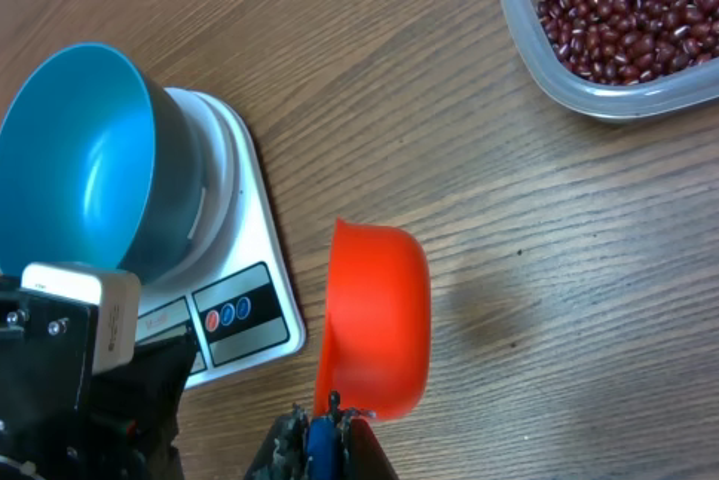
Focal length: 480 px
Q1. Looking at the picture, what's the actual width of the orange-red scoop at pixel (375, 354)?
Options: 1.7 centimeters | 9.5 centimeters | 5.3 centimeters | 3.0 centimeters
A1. 3.0 centimeters

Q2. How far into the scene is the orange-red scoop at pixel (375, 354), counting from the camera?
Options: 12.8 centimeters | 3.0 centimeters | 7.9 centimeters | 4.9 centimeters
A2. 12.8 centimeters

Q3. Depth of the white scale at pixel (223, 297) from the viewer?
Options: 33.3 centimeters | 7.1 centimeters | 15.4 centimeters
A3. 33.3 centimeters

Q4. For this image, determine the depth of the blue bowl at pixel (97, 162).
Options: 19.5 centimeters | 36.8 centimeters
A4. 36.8 centimeters

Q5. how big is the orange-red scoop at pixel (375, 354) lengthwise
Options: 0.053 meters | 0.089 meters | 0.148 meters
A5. 0.053 meters

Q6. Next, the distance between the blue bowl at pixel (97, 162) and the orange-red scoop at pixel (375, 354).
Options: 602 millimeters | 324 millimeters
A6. 324 millimeters

